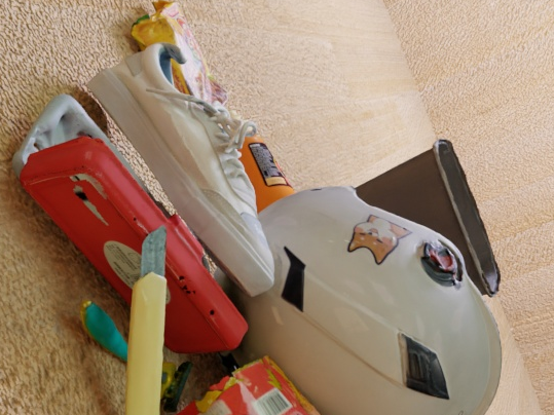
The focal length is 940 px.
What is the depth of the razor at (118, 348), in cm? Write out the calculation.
Edges: (84, 302), (180, 398)
True span across the view ~ 9.9 cm
Apparent span = sqrt((180 - 84)**2 + (398 - 302)**2) = 136 px
Distance = focal length * true span / apparent span = 940 * 9.9 / 136 = 68.4 cm
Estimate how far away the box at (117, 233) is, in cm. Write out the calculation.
Edges: (34, 124), (233, 349)
True span across the view ~ 22.2 cm
Apparent span = sqrt((233 - 34)**2 + (349 - 124)**2) = 300 px
Distance = focal length * true span / apparent span = 940 * 22.2 / 300 = 69.6 cm
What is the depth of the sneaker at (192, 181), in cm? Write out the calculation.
Edges: (117, 64), (274, 283)
True span across the view ~ 21.7 cm
Apparent span = sqrt((274 - 117)**2 + (283 - 64)**2) = 269 px
Distance = focal length * true span / apparent span = 940 * 21.7 / 269 = 75.8 cm
